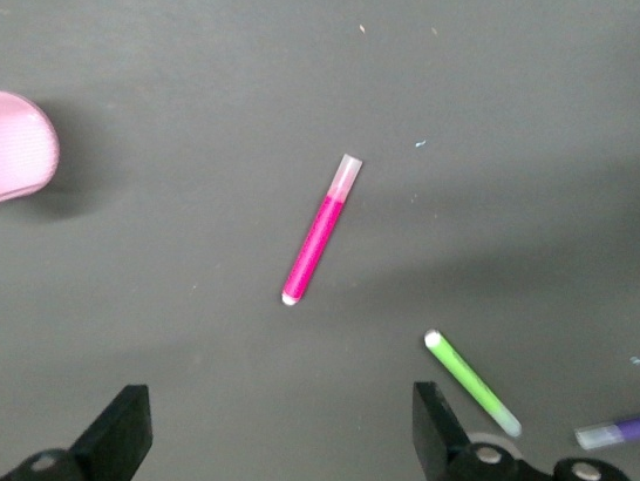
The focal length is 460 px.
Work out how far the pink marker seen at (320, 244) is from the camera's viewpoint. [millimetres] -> About 373 millimetres
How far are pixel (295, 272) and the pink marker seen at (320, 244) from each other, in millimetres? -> About 32 millimetres
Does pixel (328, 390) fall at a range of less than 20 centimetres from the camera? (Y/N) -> N
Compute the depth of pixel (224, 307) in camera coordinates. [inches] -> About 16 inches
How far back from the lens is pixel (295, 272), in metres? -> About 0.38 metres
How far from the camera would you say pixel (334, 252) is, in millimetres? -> About 385 millimetres
